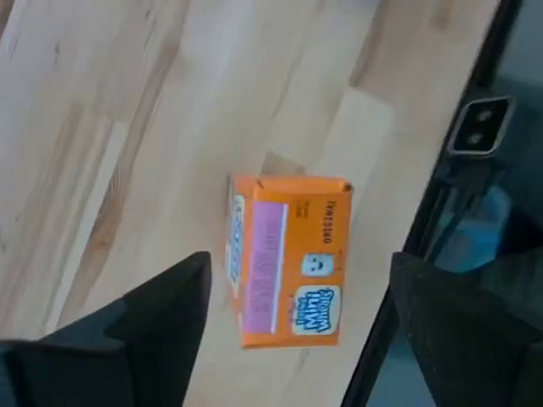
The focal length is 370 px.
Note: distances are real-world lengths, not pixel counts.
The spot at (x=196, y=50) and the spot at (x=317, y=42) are 89 millimetres apart.
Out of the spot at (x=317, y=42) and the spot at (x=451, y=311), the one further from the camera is the spot at (x=317, y=42).
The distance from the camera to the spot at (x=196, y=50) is 253 millimetres.
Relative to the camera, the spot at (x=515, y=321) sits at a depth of 66 millimetres.
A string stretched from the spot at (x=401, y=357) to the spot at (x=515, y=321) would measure 276 millimetres.
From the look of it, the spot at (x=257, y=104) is 265 millimetres from the camera.
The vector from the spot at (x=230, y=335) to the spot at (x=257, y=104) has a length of 173 millimetres.
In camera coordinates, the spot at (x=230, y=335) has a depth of 276 millimetres.
